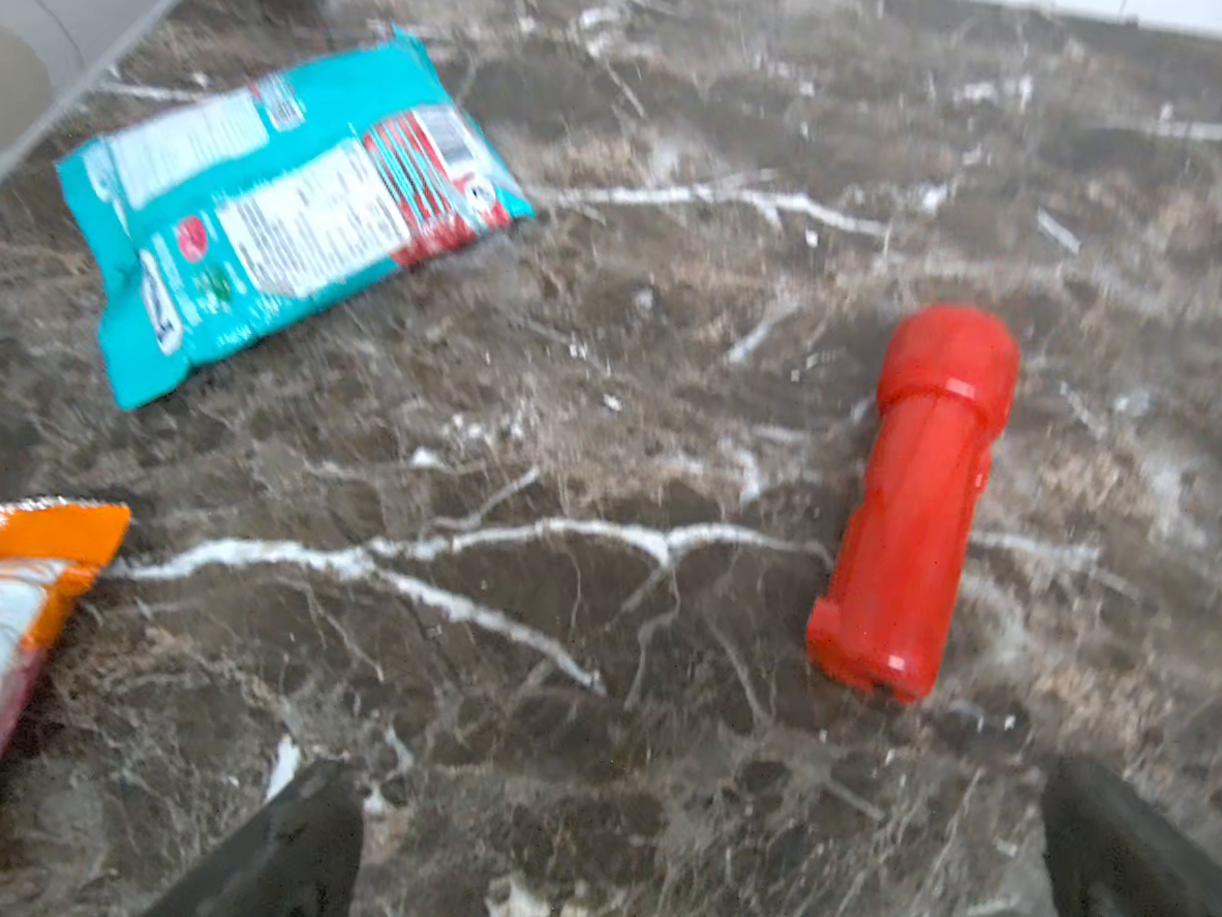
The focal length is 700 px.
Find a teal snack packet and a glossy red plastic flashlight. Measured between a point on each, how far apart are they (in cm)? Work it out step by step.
Teal snack packet: at (284, 190), depth ≈ 27.6 cm
Glossy red plastic flashlight: at (877, 634), depth ≈ 19.4 cm
Offset across the image ≈ 25.6 cm
Depth offset = 27.6 - 19.4 = 8.2 cm
Straight-line distance = sqrt(offset across the image^2 + depth offset^2) = sqrt(25.6^2 + 8.2^2) = 26.9 cm
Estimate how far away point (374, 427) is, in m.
0.254
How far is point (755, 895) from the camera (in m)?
0.188
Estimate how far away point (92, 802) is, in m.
0.190
